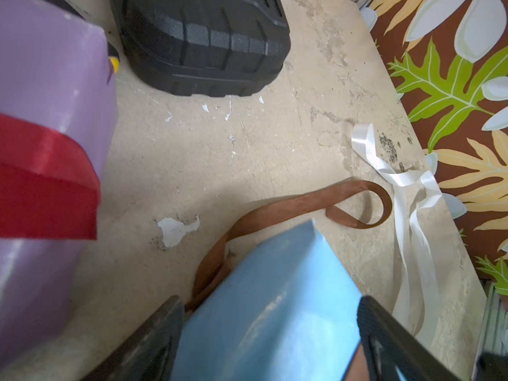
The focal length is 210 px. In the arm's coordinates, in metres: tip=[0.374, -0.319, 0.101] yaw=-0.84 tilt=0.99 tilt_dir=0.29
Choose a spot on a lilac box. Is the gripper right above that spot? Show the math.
Lilac box: at (30, 82)
Spot straight below the gripper: (213, 298)
Offset right in the picture ≈ -0.101 m
Offset up in the picture ≈ 0.072 m
Picture right, in the arm's axes = (cos(yaw), sin(yaw)) = (cos(-0.84), sin(-0.84)) = (0.667, -0.745)
Picture up, in the arm's axes = (-sin(yaw), cos(yaw)) = (0.745, 0.667)
Move = offset right * picture right + offset up * picture up = -0.101 * (0.667, -0.745) + 0.072 * (0.745, 0.667) = (-0.014, 0.123) m
New position = tip + move = (0.374, -0.319) + (-0.014, 0.123) = (0.360, -0.196) m
Length of the move = sqrt((-0.014)^2 + 0.123^2) = 0.124 m
Lined up (within 0.02 m)? 0.124 >= 0.02, so no
